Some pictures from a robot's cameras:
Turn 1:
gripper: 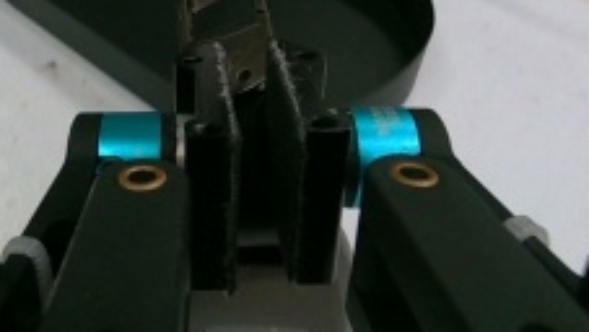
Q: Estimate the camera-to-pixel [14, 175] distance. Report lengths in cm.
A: Looks like 23.6 cm.
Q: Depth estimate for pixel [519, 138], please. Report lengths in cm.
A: 27.8 cm.
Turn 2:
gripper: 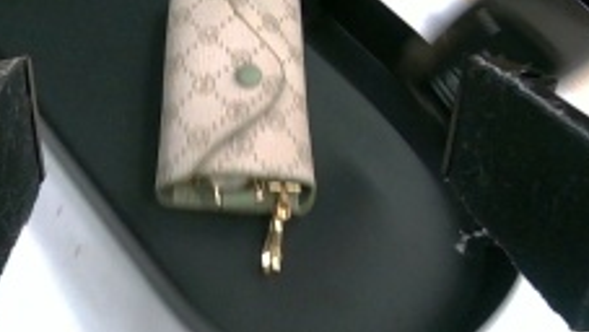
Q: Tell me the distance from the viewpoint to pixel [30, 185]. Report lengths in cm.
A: 9.9 cm, roughly.
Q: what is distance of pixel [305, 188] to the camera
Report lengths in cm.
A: Close to 22.6 cm.
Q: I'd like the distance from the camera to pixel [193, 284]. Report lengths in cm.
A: It's about 20.8 cm away.
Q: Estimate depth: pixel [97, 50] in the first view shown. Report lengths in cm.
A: Approximately 26.8 cm.
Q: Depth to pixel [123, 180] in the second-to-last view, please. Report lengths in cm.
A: About 7.4 cm from the camera.
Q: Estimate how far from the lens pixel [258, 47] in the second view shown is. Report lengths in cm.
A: 22.1 cm from the camera.
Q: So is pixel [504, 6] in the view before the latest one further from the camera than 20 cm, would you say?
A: Yes
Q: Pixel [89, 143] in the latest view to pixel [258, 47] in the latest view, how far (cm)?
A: That's roughly 7.9 cm.
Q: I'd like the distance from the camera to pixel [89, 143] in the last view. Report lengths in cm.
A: It's roughly 22.1 cm from the lens.
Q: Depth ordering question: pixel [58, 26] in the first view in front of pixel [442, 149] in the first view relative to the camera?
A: No
